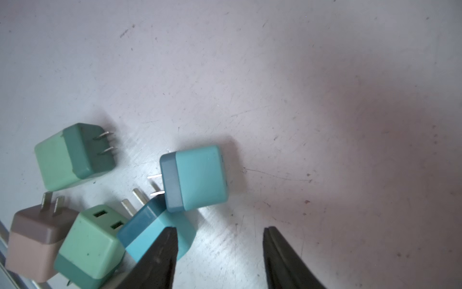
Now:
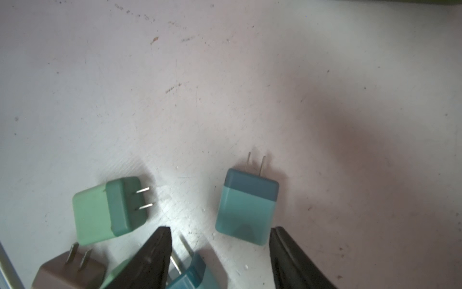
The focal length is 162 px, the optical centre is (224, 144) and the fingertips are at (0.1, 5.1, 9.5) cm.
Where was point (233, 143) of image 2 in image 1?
[194, 81]
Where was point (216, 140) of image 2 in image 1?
[176, 80]
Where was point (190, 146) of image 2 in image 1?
[150, 89]
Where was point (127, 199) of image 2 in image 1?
[87, 144]
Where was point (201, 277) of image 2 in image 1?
[164, 208]
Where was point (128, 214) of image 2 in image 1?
[89, 157]
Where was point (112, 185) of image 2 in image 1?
[70, 130]
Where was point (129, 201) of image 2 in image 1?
[90, 146]
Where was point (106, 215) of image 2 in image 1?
[66, 158]
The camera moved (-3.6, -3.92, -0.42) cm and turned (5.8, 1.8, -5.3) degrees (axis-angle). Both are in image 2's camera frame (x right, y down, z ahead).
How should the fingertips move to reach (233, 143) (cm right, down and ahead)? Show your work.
In image 1: (194, 81)
Lens distortion: small, but non-square pixels can throw off triangulation
Depth ≈ 15.3 cm
Right of the camera = (x - centre x) * depth / focal length = (233 - 224) * 15.3 / 162 = 0.9 cm
Down from the camera = (y - centre y) * depth / focal length = (143 - 144) * 15.3 / 162 = -0.1 cm
From the fingertips = (right, down, depth) - fingertips = (0.9, -0.1, 15.3) - (0.1, 5.1, 9.5) = (0.8, -5.2, 5.8) cm
Between the fingers? no
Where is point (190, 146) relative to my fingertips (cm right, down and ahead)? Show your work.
In image 1: (150, 89)
Lens distortion: small, but non-square pixels can throw off triangulation
Depth ≈ 15.5 cm
Right of the camera = (x - centre x) * depth / focal length = (190 - 224) * 15.5 / 162 = -3.3 cm
Down from the camera = (y - centre y) * depth / focal length = (146 - 144) * 15.5 / 162 = 0.2 cm
From the fingertips = (right, down, depth) - fingertips = (-3.3, 0.2, 15.5) - (0.1, 5.1, 9.5) = (-3.4, -4.9, 6.0) cm
Between the fingers? no
